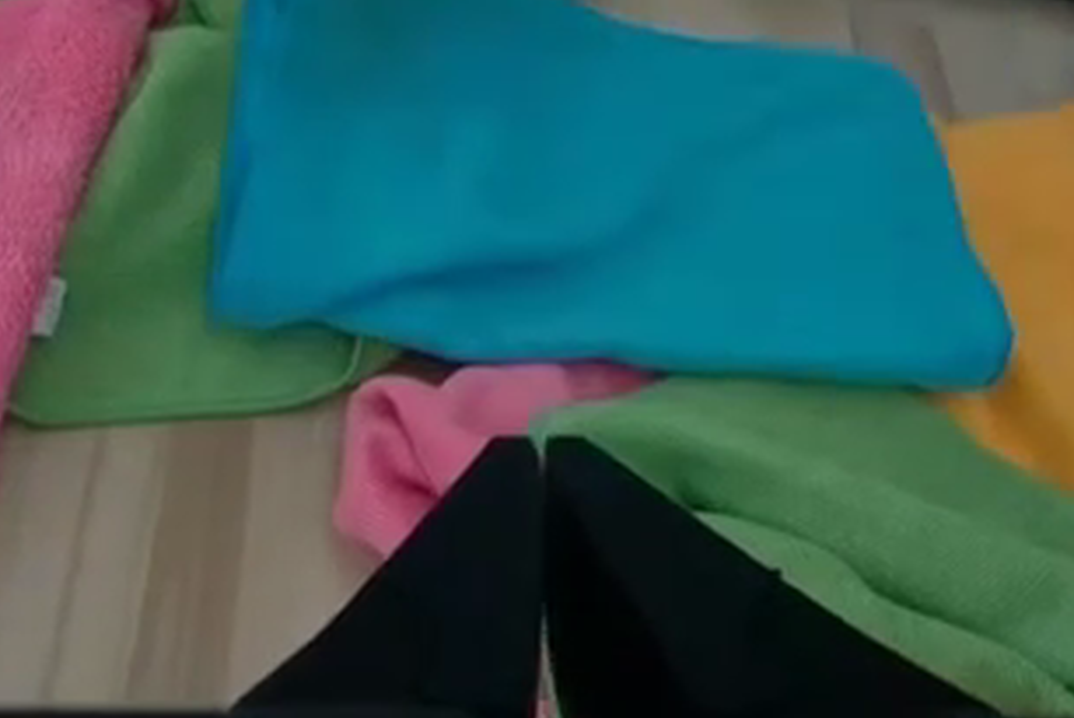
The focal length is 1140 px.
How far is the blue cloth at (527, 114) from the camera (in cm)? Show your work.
True span ≈ 27.7 cm
Endpoints: (240, 70), (949, 180)
Apparent span = sqrt((949 - 240)^2 + (180 - 70)^2) = 717 px
Depth = focal length * true span / apparent span = 1140 * 27.7 / 717 = 44.0 cm
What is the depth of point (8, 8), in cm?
41.0
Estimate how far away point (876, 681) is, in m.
0.06
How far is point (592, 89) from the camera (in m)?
0.48
